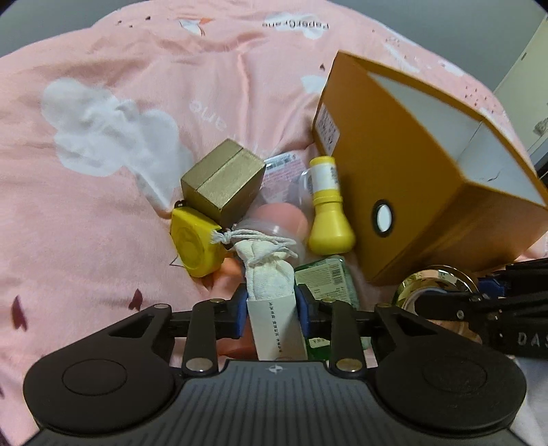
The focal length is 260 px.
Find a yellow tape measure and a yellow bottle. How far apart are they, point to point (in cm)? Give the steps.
Yellow tape measure: at (193, 245), depth ≈ 19.4 cm
Yellow bottle: at (328, 213), depth ≈ 20.4 cm
Offset in the image plane ≈ 11.1 cm
Depth offset = 20.4 − 19.4 = 1.0 cm
Total distance = √(offset in the image plane² + depth offset²) = √(11.1² + 1.0²) = 11.1 cm
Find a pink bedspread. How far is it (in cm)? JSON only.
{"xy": [102, 205], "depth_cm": 13.4}
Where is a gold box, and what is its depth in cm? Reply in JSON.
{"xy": [224, 187], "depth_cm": 18.8}
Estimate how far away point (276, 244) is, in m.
0.16
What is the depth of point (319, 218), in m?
0.21
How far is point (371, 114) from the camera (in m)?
0.18
